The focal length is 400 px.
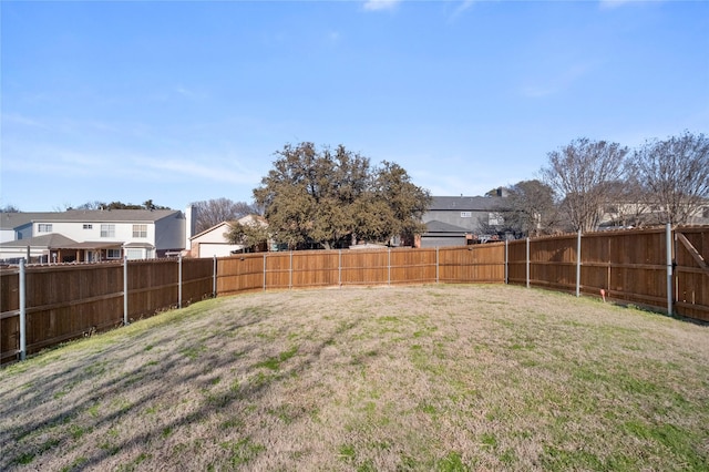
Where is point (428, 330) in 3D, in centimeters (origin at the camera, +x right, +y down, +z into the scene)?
(120, 154, 653)

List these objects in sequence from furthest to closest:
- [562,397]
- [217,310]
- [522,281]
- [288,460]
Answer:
[522,281]
[217,310]
[562,397]
[288,460]

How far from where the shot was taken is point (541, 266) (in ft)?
43.3

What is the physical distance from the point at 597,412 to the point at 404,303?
612 cm

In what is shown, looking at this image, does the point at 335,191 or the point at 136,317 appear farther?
the point at 335,191

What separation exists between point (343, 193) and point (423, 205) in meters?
7.73

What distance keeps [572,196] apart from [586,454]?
89.2 ft

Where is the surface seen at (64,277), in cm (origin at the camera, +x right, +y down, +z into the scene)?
(-566, 81, 785)

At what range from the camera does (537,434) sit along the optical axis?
3.29m

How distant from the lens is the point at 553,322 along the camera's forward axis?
6.91 metres

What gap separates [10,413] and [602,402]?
5.96 metres

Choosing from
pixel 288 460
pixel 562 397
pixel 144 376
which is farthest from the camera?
pixel 144 376

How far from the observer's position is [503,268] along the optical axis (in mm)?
15891

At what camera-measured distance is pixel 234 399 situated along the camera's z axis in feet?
13.7

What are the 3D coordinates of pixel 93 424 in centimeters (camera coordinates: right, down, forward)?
(-245, 178, 378)

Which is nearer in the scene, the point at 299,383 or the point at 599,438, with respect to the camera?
the point at 599,438

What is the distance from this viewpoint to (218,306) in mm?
11195

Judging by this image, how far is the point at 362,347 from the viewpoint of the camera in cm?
572

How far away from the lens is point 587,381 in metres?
4.23

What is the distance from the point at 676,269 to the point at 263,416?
841 centimetres

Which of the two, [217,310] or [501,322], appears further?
[217,310]

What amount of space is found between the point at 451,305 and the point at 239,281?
1044 centimetres

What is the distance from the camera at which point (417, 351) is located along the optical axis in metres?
5.43
